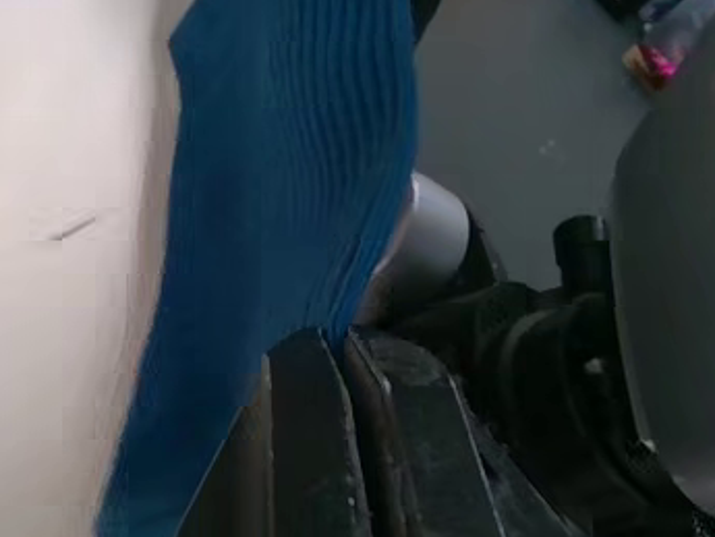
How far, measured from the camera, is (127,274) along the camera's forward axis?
187 mm

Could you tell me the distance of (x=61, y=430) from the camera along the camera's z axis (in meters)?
0.161

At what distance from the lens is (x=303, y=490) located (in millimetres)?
64

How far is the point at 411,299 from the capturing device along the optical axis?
386 mm

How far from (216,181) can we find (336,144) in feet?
0.170

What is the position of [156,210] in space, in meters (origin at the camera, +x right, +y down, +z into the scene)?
(-0.050, -0.014, 0.200)

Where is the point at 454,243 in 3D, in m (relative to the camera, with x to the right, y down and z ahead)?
(0.045, -0.012, 0.402)

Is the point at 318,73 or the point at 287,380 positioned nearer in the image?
the point at 287,380

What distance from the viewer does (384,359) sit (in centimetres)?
8.1

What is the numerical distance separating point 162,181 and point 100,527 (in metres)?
0.089

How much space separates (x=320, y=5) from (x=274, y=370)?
0.249 ft

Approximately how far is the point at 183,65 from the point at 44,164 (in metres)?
0.041

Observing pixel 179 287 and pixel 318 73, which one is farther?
pixel 179 287

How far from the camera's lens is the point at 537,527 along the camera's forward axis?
0.066 meters

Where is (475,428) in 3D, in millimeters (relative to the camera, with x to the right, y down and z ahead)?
(10, 14, 73)

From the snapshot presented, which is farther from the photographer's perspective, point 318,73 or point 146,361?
point 146,361

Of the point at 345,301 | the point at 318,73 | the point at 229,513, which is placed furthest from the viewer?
the point at 318,73

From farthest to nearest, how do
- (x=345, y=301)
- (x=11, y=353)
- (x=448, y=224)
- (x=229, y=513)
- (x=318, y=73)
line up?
(x=448, y=224) > (x=11, y=353) > (x=318, y=73) > (x=345, y=301) > (x=229, y=513)

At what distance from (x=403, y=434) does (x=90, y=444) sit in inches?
4.42

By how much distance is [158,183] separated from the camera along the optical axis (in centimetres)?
20.4

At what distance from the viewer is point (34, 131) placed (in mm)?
190

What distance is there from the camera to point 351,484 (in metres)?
0.065
